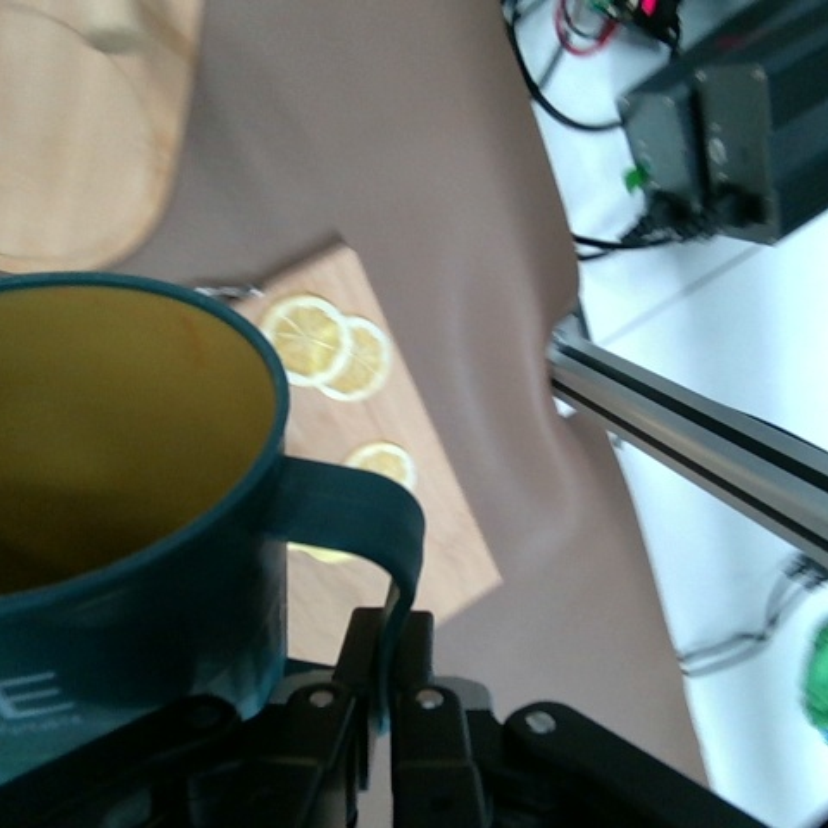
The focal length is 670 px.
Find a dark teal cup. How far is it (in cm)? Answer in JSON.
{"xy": [92, 501], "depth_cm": 16.5}
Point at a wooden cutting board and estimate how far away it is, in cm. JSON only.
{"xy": [31, 116], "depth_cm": 33.4}
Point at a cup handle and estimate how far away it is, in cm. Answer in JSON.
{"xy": [333, 508], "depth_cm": 11.6}
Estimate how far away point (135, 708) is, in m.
0.111
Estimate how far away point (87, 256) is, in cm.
36.8
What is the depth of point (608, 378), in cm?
48.4
